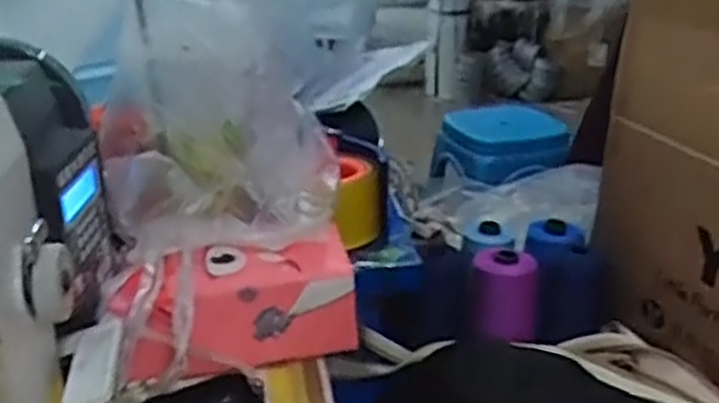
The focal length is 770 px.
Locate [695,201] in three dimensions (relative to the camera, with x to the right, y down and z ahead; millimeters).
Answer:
(318, 0, 727)

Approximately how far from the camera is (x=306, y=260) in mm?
521

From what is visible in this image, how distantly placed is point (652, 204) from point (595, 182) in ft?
2.185

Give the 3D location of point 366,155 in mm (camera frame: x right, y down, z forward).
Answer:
(6, -41, 672)

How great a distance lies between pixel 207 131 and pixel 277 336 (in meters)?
0.157

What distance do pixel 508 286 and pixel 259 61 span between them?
399mm

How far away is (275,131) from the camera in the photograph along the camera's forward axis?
554mm

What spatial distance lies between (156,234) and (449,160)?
1.676 metres

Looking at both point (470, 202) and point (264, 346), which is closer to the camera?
point (264, 346)

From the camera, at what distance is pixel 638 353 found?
0.741 metres

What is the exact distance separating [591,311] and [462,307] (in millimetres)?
135

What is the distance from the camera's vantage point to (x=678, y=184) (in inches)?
28.65

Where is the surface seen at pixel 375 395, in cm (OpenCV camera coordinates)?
(1.5, 18.1, 71.8)

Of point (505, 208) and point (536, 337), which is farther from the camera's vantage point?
point (505, 208)

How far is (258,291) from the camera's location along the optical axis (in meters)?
0.506

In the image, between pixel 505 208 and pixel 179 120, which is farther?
pixel 505 208

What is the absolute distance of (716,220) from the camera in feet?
2.384

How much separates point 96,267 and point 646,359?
0.512m

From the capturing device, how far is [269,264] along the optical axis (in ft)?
1.686

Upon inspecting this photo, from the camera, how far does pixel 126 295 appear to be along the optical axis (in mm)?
495

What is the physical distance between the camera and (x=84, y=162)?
46.2 cm

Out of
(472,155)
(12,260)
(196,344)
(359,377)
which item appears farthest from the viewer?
(472,155)

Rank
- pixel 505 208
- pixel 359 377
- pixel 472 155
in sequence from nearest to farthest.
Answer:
1. pixel 359 377
2. pixel 505 208
3. pixel 472 155
